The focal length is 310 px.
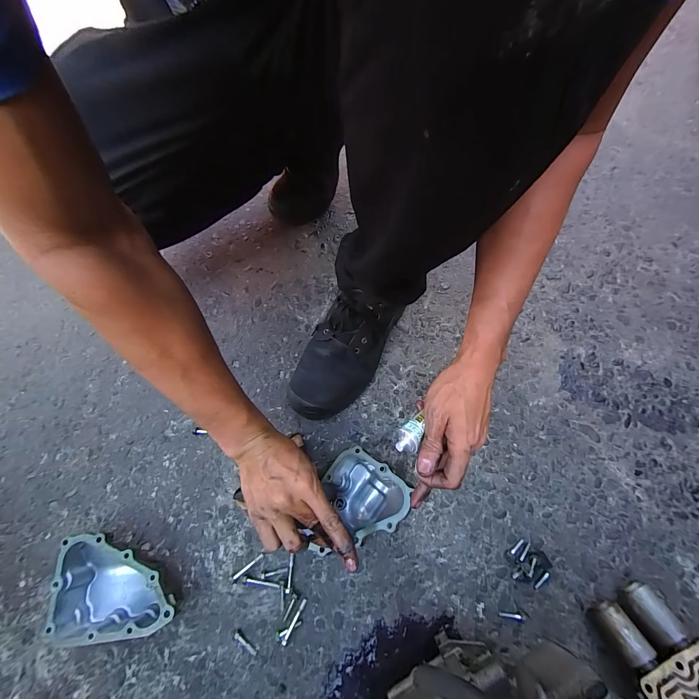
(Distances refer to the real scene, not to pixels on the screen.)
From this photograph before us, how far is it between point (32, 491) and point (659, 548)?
89.3cm

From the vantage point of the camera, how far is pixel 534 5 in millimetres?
94

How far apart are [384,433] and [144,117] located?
509mm

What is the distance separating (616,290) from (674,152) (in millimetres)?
384

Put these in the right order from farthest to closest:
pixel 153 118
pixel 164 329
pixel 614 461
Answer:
pixel 614 461
pixel 153 118
pixel 164 329

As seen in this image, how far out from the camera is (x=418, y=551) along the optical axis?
427 millimetres

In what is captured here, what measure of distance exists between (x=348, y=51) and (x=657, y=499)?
25.12 inches

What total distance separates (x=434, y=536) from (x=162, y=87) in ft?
2.179

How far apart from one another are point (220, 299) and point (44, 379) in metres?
0.316

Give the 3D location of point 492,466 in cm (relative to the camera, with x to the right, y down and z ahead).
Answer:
(21.4, 17.6, 46.3)

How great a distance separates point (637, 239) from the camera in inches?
22.99

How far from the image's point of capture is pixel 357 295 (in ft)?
1.351

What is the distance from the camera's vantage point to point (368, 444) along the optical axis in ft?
1.569

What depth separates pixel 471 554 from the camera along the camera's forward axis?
425 mm

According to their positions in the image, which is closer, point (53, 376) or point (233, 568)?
point (233, 568)

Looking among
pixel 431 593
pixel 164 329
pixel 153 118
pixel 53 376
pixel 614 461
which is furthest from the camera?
pixel 53 376

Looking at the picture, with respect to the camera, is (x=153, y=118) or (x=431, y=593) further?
(x=431, y=593)

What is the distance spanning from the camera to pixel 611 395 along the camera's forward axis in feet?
1.615

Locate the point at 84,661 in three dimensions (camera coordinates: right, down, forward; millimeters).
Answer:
(-333, 392, 388)

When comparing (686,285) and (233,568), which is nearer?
(233,568)

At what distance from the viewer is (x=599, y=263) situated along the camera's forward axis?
575 millimetres

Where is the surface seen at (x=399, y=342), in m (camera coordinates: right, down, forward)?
(0.087, -0.012, 0.535)

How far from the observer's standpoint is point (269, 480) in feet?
1.074
